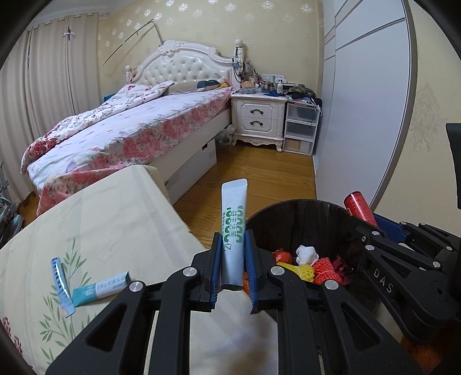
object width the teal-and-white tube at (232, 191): 1.5 centimetres.
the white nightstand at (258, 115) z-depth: 155.1 centimetres.
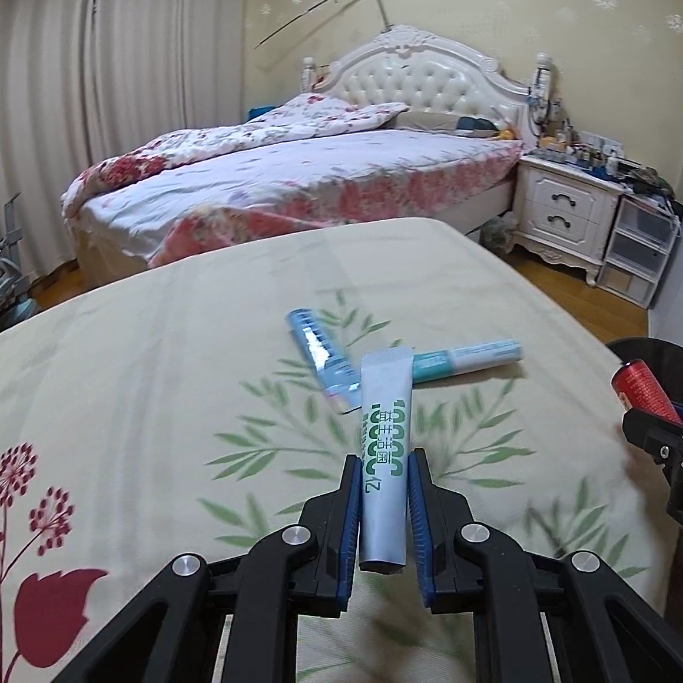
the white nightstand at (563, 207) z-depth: 146.0 centimetres.
